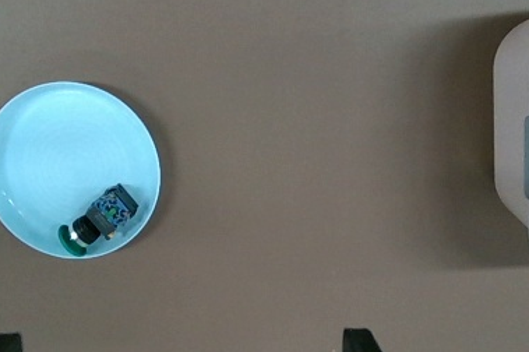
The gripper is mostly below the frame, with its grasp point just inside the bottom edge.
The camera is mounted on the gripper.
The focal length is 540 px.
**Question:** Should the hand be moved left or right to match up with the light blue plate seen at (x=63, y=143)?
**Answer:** Left.

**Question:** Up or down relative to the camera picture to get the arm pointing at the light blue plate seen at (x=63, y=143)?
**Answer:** Up.

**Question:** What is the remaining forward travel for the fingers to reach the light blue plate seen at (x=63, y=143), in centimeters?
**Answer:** Approx. 39.8 cm.

